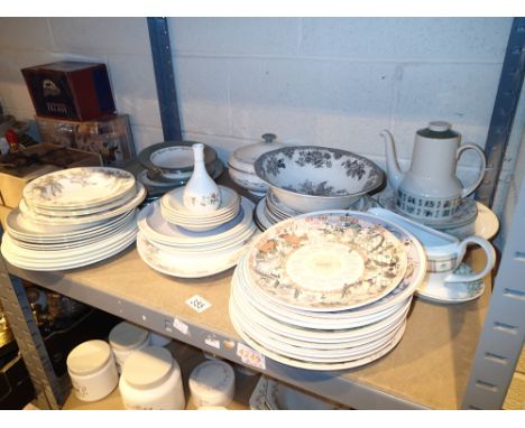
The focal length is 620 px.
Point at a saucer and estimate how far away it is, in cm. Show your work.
Location: (451, 288)
Endpoints: (416, 292), (484, 285)
Size in the image = √((484 - 416)² + (292 - 285)²) = 68 px
Real size ≈ 11.3 cm
Distance from the camera = focal length × real size / size in the image = 620 × 11.3 / 68 = 103.0 cm
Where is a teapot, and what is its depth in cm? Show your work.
Location: (431, 173)
Endpoints: (421, 219), (442, 122)
Size in the image = √((442 - 421)² + (219 - 122)²) = 99 px
Real size ≈ 17.6 cm
Distance from the camera = focal length × real size / size in the image = 620 × 17.6 / 99 = 110.2 cm
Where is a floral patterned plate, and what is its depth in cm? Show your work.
Location: (311, 362)
Endpoints: (241, 337), (389, 351)
Size in the image = √((389 - 241)² + (351 - 337)²) = 149 px
Real size ≈ 21.7 cm
Distance from the camera = focal length × real size / size in the image = 620 × 21.7 / 149 = 90.3 cm
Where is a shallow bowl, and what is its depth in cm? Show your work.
Location: (318, 177)
Endpoints: (256, 171), (381, 182)
Size in the image = √((381 - 256)² + (182 - 171)²) = 125 px
Real size ≈ 24.8 cm
Distance from the camera = focal length × real size / size in the image = 620 × 24.8 / 125 = 123.0 cm
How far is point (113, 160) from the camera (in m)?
1.55
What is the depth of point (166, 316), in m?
1.04
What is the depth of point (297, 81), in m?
1.33
